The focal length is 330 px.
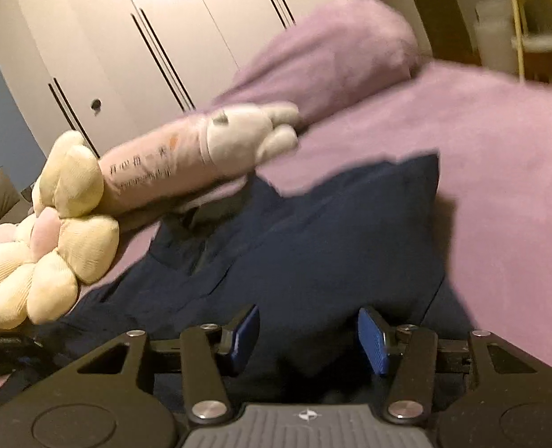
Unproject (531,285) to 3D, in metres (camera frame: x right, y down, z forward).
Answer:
(0.168, 0.041, 0.171)

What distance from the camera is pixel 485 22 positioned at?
153.8cm

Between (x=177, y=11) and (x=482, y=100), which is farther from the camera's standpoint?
(x=177, y=11)

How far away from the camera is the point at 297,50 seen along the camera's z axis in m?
0.689

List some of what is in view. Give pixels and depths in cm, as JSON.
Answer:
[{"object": "lilac pillow", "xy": [330, 52], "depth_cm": 65.8}]

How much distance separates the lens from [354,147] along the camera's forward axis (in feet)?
1.600

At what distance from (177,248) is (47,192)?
51.7 centimetres

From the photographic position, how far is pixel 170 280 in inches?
15.49

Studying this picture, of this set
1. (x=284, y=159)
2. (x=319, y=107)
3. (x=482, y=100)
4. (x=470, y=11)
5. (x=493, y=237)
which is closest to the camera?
(x=493, y=237)

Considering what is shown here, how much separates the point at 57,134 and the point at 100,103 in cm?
45.9

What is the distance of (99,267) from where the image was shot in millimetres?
613

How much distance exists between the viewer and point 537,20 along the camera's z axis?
1.292m

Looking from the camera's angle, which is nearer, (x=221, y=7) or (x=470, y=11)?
(x=221, y=7)

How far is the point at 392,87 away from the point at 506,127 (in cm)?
38.6

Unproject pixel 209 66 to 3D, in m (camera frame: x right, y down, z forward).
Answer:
(-0.436, -0.992, 1.915)

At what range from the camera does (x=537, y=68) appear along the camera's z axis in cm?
132.7

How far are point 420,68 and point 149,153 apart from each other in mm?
664

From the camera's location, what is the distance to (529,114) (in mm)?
325
